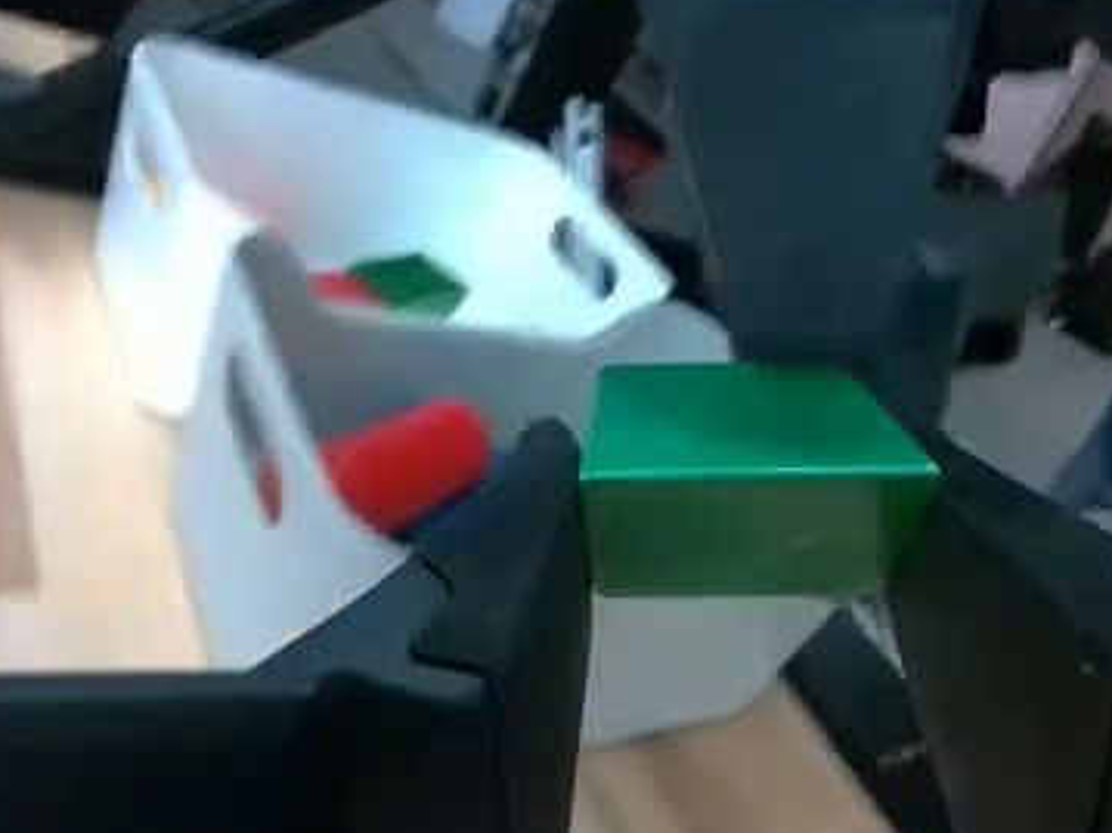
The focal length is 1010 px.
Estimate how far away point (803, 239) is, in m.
0.096
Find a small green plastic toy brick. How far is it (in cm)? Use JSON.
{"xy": [757, 478], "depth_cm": 8.4}
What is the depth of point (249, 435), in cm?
24.5
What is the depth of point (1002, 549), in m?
0.075
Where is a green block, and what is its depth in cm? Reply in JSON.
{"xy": [404, 280], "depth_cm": 43.7}
